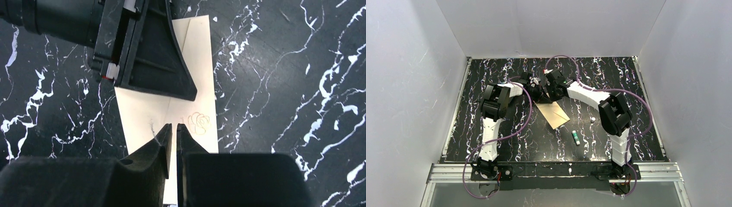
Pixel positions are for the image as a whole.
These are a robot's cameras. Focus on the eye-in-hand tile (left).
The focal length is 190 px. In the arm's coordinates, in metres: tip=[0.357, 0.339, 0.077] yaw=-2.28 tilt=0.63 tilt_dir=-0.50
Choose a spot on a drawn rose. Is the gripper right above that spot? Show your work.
Drawn rose: at (199, 123)
Where the gripper would land: (183, 107)
Offset right in the picture ~ 0.017 m
Offset up in the picture ~ -0.018 m
Picture right, in the arm's axes = (cos(yaw), sin(yaw)) = (cos(-2.28), sin(-2.28)) = (-0.651, -0.759)
Picture up, in the arm's axes = (-sin(yaw), cos(yaw)) = (0.759, -0.651)
Move = offset right * picture right + offset up * picture up = 0.017 * (-0.651, -0.759) + (-0.018) * (0.759, -0.651) = (-0.025, -0.001) m
New position = tip + move = (0.357, 0.339) + (-0.025, -0.001) = (0.332, 0.338) m
Distance to move = sqrt((-0.025)**2 + (-0.001)**2) = 0.025 m
Lined up (within 0.02 m)? 0.025 >= 0.02, so no
